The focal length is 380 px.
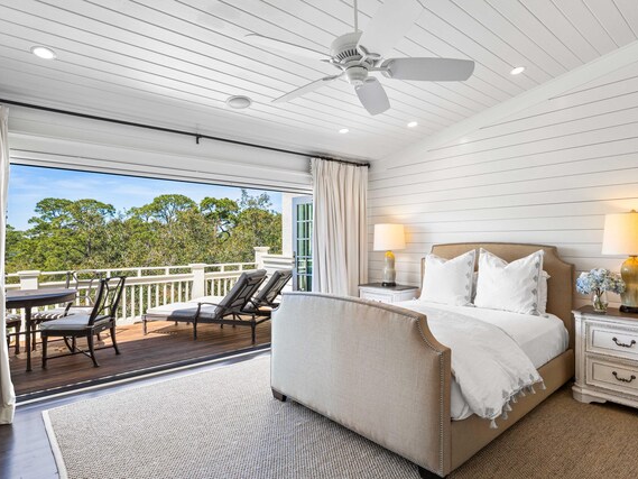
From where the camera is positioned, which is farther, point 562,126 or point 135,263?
point 135,263

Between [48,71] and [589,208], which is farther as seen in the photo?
[589,208]

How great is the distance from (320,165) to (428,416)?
11.7 feet

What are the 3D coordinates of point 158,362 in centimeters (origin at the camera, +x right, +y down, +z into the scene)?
(-168, 130, 410)

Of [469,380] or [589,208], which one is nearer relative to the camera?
[469,380]

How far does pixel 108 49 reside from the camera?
250 centimetres

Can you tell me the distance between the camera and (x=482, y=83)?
138 inches

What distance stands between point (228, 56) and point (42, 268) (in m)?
7.02

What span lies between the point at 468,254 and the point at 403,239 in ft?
3.43

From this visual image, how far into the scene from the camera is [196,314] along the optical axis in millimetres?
5175

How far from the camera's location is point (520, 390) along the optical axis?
2.27 metres

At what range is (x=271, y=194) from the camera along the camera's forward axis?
10.4 metres

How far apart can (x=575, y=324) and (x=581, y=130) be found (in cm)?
176

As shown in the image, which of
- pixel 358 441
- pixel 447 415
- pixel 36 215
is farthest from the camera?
pixel 36 215

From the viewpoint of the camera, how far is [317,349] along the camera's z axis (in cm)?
258

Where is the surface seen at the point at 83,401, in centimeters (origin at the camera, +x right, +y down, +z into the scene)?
(-183, 126, 305)

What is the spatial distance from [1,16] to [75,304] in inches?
189

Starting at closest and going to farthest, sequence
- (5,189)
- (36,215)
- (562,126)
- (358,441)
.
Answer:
(358,441)
(5,189)
(562,126)
(36,215)

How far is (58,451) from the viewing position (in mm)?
2307

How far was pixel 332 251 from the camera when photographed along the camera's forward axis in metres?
5.00

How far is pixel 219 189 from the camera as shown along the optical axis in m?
9.60

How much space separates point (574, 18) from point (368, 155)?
280cm

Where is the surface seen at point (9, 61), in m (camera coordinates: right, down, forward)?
(-1.98, -1.14, 2.52)
